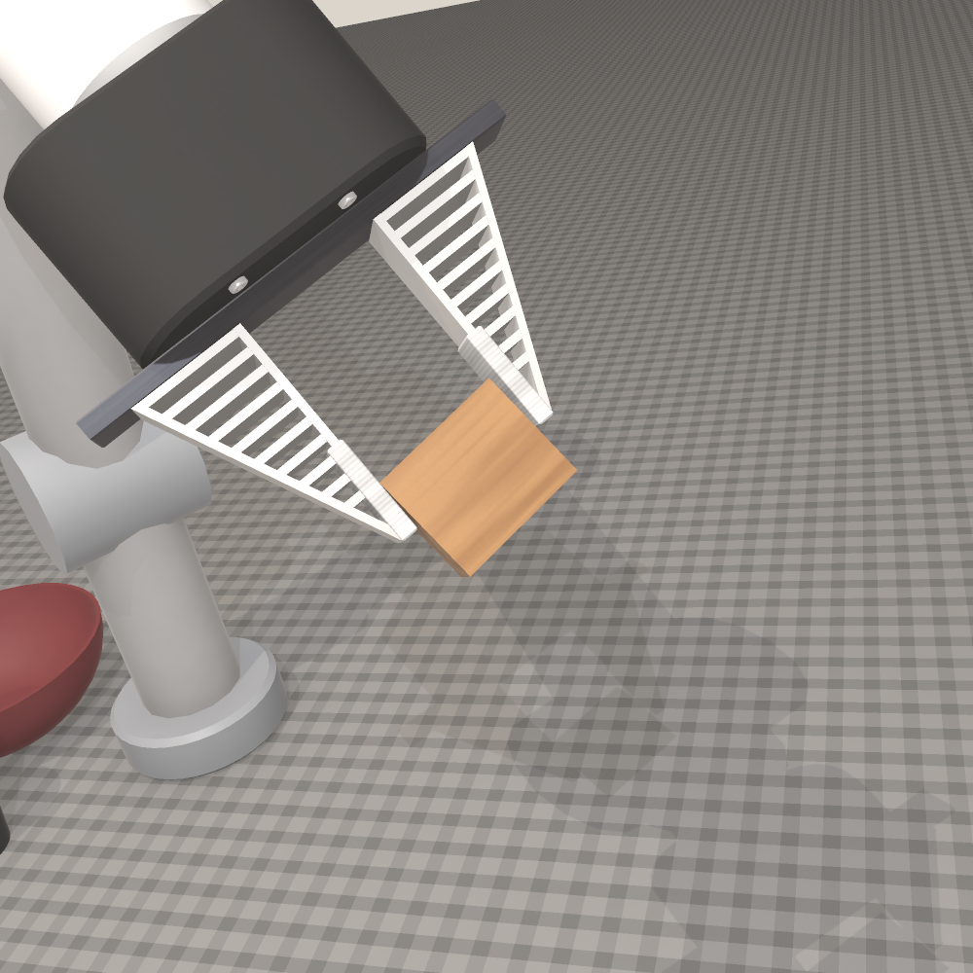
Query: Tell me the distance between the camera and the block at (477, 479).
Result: 11.5 inches
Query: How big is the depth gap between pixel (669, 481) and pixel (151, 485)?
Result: 11.2 inches
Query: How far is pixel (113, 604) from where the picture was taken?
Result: 28.2 inches
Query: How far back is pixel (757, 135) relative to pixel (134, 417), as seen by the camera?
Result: 63.1 inches
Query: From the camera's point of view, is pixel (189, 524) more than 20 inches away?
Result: yes
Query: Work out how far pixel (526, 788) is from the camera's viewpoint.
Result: 26.9 inches
